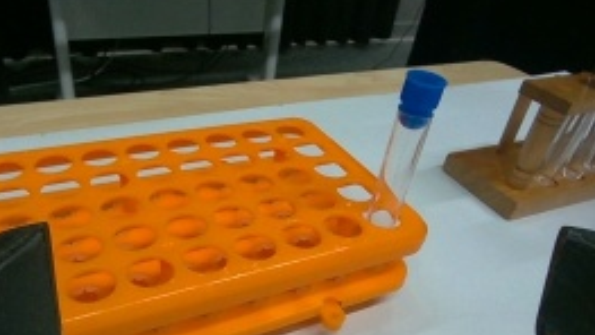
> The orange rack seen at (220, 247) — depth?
8.1 in
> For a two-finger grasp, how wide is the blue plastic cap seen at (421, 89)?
0.5 in
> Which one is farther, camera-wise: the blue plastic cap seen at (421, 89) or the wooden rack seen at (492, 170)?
the wooden rack
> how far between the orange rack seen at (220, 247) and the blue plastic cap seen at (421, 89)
4.0 in
